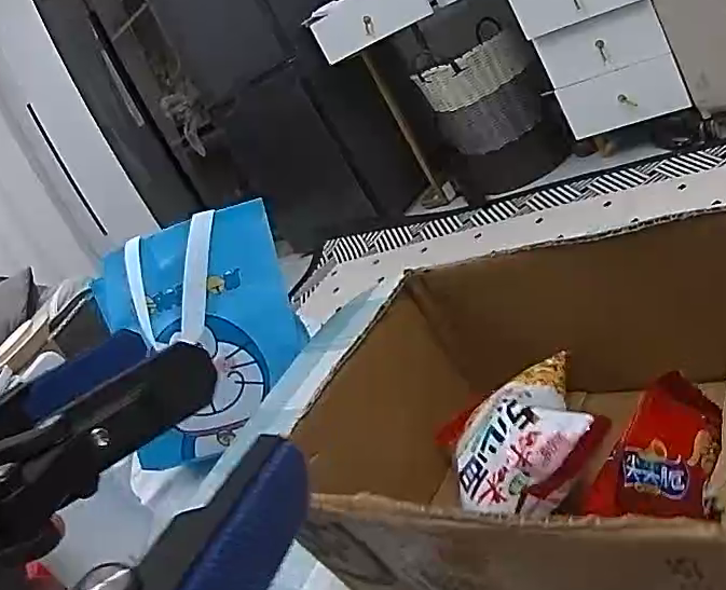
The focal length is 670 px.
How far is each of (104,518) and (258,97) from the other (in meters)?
1.83

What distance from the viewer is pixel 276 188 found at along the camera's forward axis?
251.4 centimetres

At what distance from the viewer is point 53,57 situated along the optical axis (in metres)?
2.89

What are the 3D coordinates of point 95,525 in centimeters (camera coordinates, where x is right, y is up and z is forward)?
(-33.0, -26.2, 70.3)

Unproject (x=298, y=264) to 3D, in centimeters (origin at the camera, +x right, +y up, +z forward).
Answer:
(-25.3, 11.3, 256.3)

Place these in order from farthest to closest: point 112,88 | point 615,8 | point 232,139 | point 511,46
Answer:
point 112,88 → point 232,139 → point 511,46 → point 615,8

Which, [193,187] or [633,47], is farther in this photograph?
[193,187]

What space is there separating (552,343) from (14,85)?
3683 millimetres

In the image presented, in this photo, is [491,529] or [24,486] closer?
[24,486]

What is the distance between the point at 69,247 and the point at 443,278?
11.980 ft

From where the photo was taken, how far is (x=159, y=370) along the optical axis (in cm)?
18.2

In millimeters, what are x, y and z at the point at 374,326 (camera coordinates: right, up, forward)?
(6, -16, 343)

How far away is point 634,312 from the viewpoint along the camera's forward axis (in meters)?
0.29

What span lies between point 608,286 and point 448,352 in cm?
11.2

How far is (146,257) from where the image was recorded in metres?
0.69

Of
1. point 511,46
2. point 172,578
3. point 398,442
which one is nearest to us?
point 172,578

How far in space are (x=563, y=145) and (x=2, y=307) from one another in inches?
72.21

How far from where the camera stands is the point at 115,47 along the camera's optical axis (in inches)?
104.53

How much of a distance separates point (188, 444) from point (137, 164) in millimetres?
2628

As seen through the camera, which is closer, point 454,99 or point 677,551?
point 677,551

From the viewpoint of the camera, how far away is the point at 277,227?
264.6 cm

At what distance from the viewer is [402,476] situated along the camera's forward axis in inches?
13.11

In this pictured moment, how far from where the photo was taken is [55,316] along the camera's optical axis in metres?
1.77
